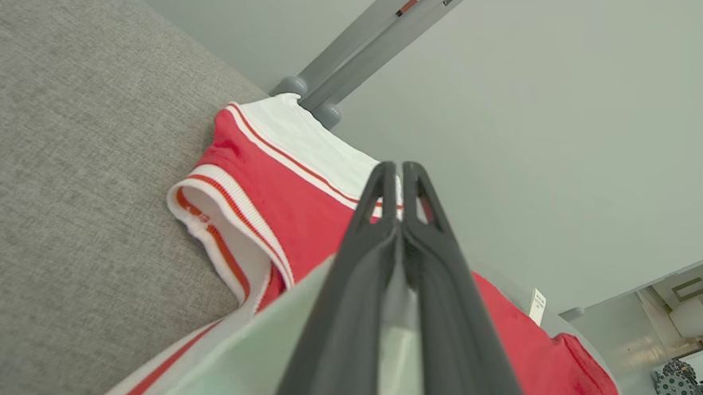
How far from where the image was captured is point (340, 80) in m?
0.576

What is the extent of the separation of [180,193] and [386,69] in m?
0.453

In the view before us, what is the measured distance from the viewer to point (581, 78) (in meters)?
0.558

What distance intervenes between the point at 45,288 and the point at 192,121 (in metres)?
0.104

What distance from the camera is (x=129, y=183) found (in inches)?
6.30

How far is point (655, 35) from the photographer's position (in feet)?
1.662

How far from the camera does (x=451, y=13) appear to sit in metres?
0.498

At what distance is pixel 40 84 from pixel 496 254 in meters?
0.865

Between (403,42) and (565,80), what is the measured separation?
0.870ft

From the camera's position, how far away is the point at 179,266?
15.8 cm

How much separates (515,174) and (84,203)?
0.685 metres

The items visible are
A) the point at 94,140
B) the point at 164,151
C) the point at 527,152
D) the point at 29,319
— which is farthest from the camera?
the point at 527,152

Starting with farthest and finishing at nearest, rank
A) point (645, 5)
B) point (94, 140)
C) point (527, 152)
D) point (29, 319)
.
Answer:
point (527, 152), point (645, 5), point (94, 140), point (29, 319)

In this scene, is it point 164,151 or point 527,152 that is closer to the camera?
point 164,151

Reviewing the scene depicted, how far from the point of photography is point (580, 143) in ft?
2.123

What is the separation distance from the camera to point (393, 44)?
53.3 centimetres

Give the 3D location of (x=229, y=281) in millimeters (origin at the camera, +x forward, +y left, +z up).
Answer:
(170, 50, -35)

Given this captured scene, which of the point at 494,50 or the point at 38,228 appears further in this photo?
the point at 494,50

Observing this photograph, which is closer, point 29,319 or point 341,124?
point 29,319

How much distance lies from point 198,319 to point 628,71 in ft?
2.201

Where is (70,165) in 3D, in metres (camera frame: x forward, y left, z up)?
(0.147, 0.102, 0.012)

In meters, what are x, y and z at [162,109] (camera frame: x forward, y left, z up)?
(0.193, 0.092, 0.044)

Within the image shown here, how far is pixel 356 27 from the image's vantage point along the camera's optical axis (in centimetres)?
51.7
